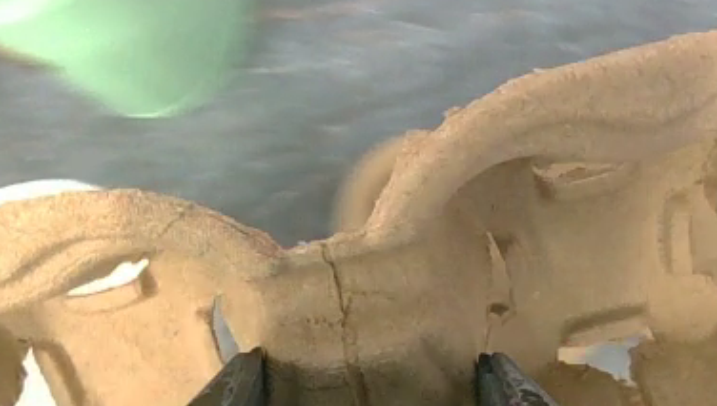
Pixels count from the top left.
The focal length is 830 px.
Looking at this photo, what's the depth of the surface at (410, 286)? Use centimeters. 14 centimeters.
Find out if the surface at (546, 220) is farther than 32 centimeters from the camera No.
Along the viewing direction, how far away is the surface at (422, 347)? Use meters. 0.14 meters.
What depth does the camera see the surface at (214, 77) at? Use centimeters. 44 centimeters.
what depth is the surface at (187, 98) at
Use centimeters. 44 centimeters.
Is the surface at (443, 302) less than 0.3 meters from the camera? Yes.
